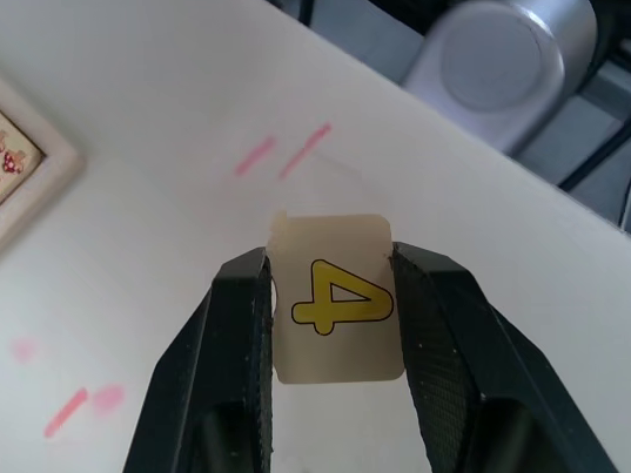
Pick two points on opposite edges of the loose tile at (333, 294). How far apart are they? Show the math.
True size ≈ 3.4 cm
Opposite edges: (329, 216), (339, 382)
Size in the image = sqrt((339 - 329)^2 + (382 - 216)^2) = 166 px
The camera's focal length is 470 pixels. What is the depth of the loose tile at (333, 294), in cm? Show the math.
Distance = focal length * true size / size in the image = 470 * 3.4 / 166 = 9.6 cm
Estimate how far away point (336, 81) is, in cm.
14.7
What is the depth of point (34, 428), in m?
0.124
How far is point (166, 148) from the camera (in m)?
0.146
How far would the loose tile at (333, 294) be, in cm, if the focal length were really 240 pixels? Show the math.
Distance = focal length * true size / size in the image = 240 * 3.4 / 166 = 4.9 cm
